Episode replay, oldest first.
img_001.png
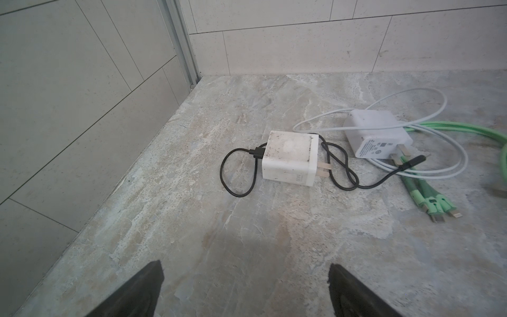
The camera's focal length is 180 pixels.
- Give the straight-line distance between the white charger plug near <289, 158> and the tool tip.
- I'd put it at 12.2 cm.
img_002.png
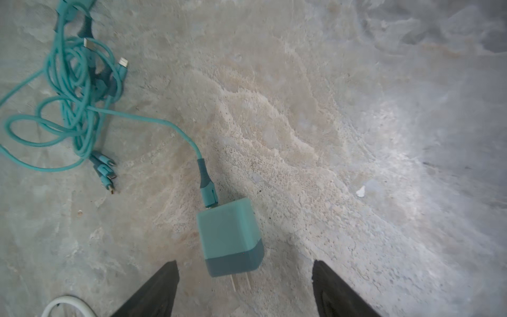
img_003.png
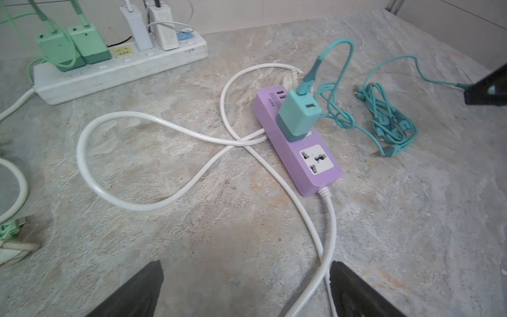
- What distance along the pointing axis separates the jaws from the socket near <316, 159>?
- Still 14.0 cm.
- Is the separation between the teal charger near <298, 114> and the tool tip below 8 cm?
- No.
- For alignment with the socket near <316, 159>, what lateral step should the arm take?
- Approximately 9.1 cm right.
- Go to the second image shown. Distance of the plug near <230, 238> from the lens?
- 12.5 cm, roughly.
